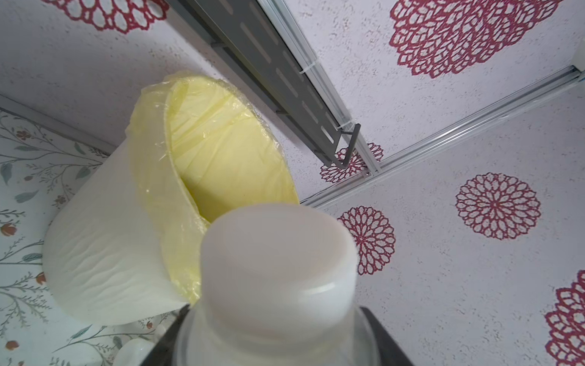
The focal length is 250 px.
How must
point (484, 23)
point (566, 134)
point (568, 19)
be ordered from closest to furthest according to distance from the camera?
point (484, 23)
point (568, 19)
point (566, 134)

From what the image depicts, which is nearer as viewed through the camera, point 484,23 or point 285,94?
point 285,94

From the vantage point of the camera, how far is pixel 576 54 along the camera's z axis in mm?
655

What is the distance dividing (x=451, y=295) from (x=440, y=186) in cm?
27.8

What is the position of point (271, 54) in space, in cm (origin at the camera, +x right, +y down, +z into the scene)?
(-3.5, -19.3, 40.0)

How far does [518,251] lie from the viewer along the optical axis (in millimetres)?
655

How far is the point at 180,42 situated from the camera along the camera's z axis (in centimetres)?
40.5

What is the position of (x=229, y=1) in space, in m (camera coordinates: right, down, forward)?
(-0.084, -0.223, 0.324)

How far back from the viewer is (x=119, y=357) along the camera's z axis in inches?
13.77

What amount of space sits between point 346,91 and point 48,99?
1.879ft

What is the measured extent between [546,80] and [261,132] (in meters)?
0.78

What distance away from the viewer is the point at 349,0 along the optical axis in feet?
1.36

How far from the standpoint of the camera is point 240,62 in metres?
0.35

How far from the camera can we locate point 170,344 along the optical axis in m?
0.07

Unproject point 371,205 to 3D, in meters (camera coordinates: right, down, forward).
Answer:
(0.259, 0.069, 0.870)

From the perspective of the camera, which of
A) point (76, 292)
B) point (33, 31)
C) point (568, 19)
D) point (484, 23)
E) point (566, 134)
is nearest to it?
point (76, 292)

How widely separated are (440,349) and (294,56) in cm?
73.9

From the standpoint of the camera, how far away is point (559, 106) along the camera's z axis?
69.7cm

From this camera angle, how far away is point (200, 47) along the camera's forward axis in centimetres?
41.9

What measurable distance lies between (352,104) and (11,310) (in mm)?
666

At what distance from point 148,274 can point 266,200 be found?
232 millimetres

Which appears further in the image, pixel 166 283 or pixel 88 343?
pixel 88 343

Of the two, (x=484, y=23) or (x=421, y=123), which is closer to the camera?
(x=484, y=23)
